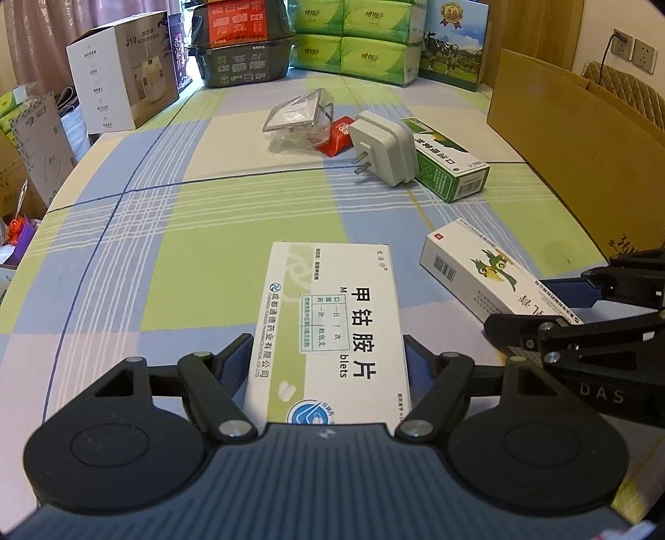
The distance between the lens and the spot at x=230, y=127 is 364 millimeters.
In this image, the depth of the spot at x=195, y=323 is roughly 176 millimeters.
The nearer to the camera, of the spot at x=230, y=408 and the spot at x=262, y=347, is the spot at x=230, y=408.
Measured in 3D, the distance from the spot at x=91, y=335 to the spot at x=195, y=323 is 83 millimeters.
The spot at x=203, y=15 sits 377 millimeters from the camera.
Checking the spot at x=91, y=335 against the spot at x=293, y=345, the one with less depth is the spot at x=293, y=345.
The spot at x=293, y=345 and the spot at x=230, y=127 sit about 333 millimeters from each other.
